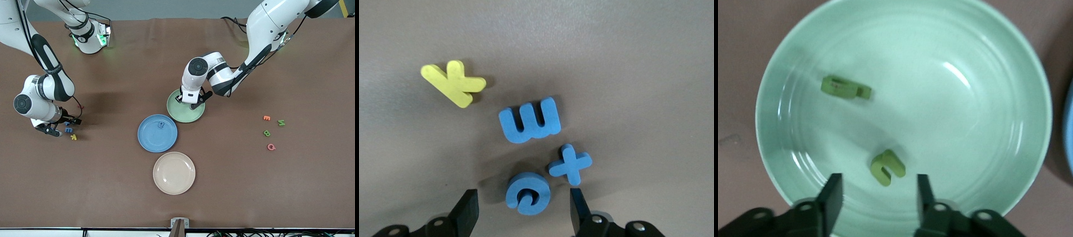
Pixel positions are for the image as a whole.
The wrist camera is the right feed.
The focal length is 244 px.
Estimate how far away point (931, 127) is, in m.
0.18
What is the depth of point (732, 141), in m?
0.19
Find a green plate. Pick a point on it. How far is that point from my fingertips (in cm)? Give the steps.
Where the fingertips would meet: pixel (878, 196), depth ≈ 16.4 cm
Green plate: pixel (992, 52), depth ≈ 15.9 cm
Ahead = object depth − fingertip depth = 15.9 − 16.4 = -0.5 cm
Right of the fingertips ≈ 7.5 cm
Down from the fingertips ≈ -9.6 cm
Straight-line distance = √(ahead² + right² + down²) = √((-0.5)² + 7.5² + (-9.6)²) = 12.2 cm
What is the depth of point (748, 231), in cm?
9.7
